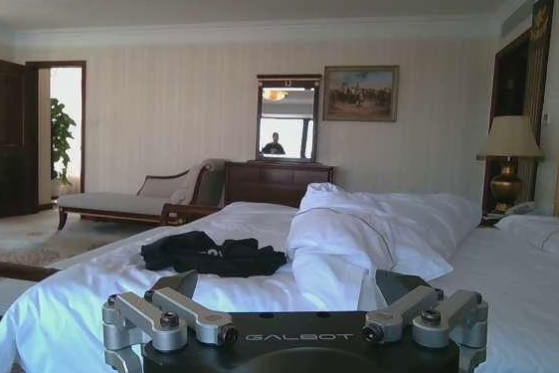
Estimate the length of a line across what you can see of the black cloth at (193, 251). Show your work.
Actual size ≈ 44.6 cm
Endpoints: (141, 247), (285, 260)
Apparent size = √((285 − 141)² + (260 − 247)²) = 145 px
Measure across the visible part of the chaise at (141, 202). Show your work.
Actual size ≈ 193.2 cm
Endpoints: (58, 223), (222, 182)
Apparent size = √((222 − 58)² + (223 − 182)²) = 169 px
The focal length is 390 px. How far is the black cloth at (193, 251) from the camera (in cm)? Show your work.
Distance = focal length × actual size / apparent size = 390 × 44.6 / 145 = 120.0 cm
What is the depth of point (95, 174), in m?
5.072
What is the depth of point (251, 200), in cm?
414.5
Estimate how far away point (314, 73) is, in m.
4.369
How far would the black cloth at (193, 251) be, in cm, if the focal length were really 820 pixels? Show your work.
Distance = focal length × actual size / apparent size = 820 × 44.6 / 145 = 252.2 cm
